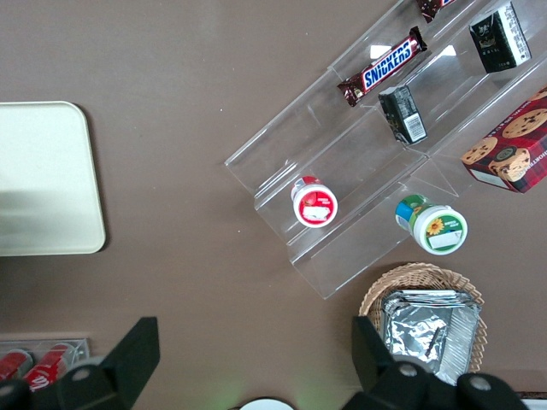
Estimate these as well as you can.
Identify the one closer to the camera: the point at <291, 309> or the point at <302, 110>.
point at <302, 110>

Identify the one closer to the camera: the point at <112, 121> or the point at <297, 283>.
point at <112, 121>

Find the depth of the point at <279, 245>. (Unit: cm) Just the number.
60.0

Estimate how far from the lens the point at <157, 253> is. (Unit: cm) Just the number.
59.9

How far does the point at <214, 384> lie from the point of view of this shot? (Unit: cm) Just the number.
67.3

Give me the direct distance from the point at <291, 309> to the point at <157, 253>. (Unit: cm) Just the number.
26.5

